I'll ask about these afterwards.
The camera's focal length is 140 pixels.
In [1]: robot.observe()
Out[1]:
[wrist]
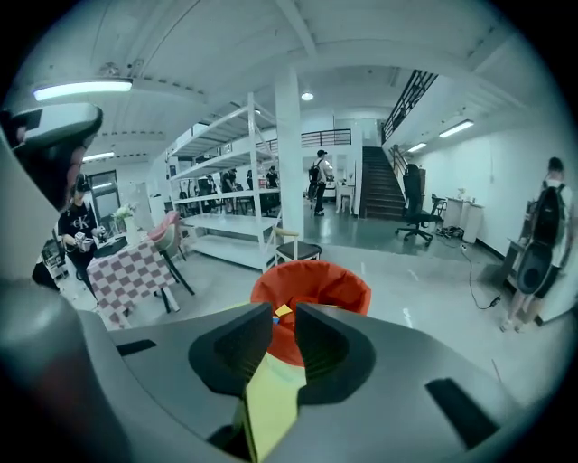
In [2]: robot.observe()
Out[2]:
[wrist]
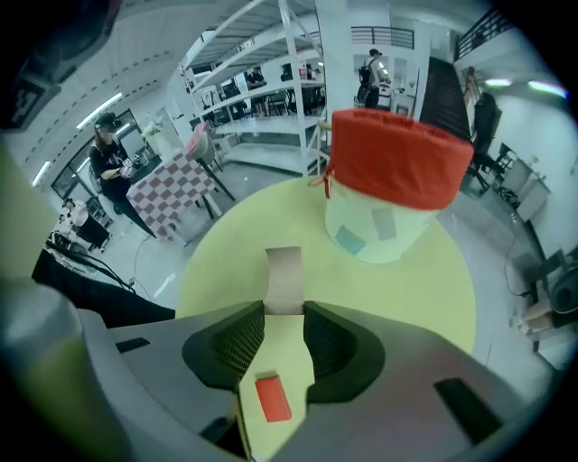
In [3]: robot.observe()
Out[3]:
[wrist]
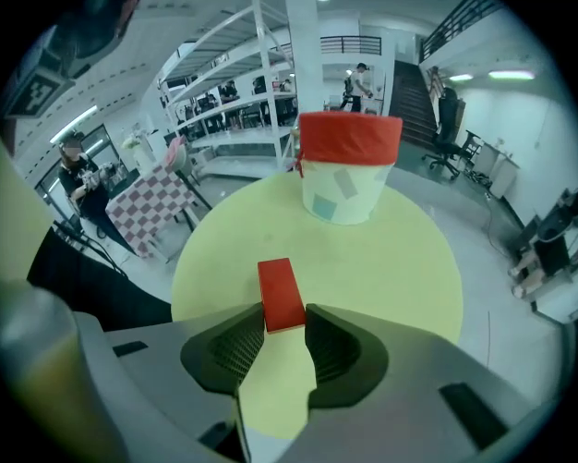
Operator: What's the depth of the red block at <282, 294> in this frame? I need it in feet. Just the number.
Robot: 0.4
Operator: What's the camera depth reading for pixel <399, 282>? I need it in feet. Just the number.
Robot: 0.6
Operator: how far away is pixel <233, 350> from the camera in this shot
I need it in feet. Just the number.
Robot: 0.2
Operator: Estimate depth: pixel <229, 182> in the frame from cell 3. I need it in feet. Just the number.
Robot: 6.4
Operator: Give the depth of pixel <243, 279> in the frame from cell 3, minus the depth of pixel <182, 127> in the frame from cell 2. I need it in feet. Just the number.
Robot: -9.0
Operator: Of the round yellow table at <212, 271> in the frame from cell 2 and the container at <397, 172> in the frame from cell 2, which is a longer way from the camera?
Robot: round yellow table
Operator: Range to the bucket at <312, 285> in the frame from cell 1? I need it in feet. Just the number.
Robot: 0.9
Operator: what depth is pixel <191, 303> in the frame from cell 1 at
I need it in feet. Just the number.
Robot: 3.8
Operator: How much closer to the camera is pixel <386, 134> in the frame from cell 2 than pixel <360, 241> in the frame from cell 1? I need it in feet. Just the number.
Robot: 5.5
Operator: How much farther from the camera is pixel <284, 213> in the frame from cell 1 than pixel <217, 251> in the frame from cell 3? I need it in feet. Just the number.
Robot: 4.6
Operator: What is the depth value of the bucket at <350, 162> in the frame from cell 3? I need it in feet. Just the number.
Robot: 0.6
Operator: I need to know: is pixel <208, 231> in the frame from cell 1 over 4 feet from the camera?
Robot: Yes
